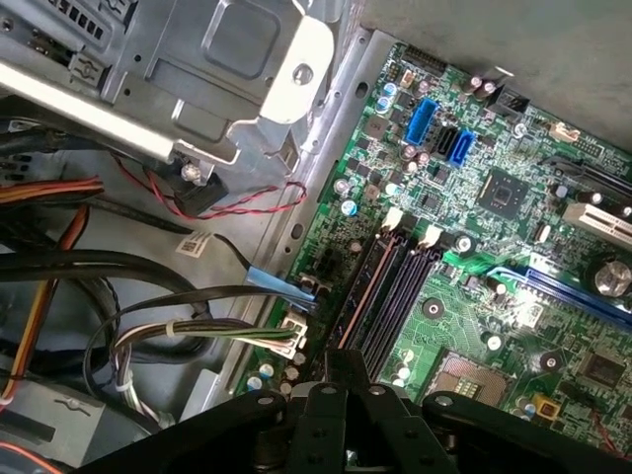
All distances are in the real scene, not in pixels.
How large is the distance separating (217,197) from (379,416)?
0.121m

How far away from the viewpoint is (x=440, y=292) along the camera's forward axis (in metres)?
0.213

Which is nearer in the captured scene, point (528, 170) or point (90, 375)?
point (90, 375)

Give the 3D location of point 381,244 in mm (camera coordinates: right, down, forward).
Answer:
(32, 2, 194)

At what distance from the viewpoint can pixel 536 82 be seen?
0.598 feet

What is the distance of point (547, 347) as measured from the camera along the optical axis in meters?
0.217

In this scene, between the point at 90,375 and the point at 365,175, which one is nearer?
the point at 90,375

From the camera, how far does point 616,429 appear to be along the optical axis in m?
0.224

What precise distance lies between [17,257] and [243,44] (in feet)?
0.493

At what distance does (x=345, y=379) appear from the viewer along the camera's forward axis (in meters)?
0.130

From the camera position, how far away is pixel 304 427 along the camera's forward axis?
9.1 centimetres

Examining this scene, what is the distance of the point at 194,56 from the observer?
0.212 meters

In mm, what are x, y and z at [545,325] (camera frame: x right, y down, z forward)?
(128, 47, 216)

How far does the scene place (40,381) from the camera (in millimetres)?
166

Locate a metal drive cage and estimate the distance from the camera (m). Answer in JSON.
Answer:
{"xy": [227, 59], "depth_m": 0.212}

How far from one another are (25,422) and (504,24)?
0.862 feet

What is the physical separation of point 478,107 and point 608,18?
7.7 cm
